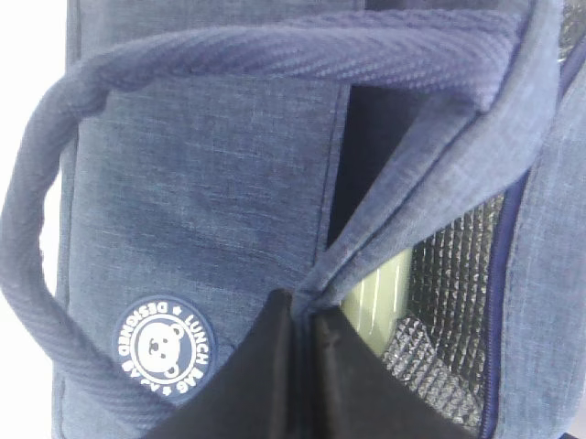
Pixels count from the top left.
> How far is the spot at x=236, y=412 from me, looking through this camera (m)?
Estimated at 0.067 m.
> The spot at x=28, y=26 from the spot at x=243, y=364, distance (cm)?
About 17.3 cm apart.
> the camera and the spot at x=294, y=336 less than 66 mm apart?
no
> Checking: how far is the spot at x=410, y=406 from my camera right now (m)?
Estimated at 0.071 m.
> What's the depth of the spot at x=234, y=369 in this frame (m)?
That's 0.082 m.
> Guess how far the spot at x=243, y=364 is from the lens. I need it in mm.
Roughly 84 mm from the viewpoint.
